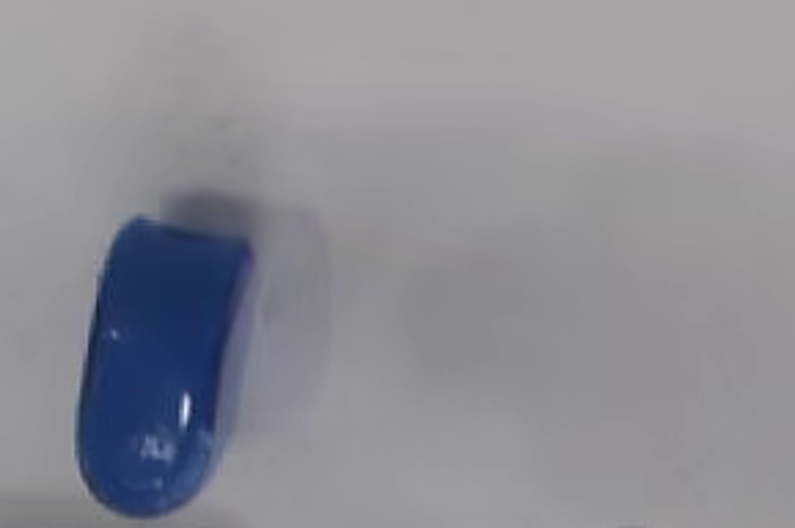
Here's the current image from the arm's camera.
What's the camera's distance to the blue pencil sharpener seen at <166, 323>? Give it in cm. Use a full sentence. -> Relative to the camera, the blue pencil sharpener seen at <166, 323> sits at a depth of 18.4 cm.
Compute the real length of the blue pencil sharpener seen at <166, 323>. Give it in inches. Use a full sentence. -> The true length of the blue pencil sharpener seen at <166, 323>, not its pixel size, is 1.6 in.
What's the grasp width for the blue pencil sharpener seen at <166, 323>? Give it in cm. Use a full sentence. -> In reality, the blue pencil sharpener seen at <166, 323> is 2.1 cm wide.
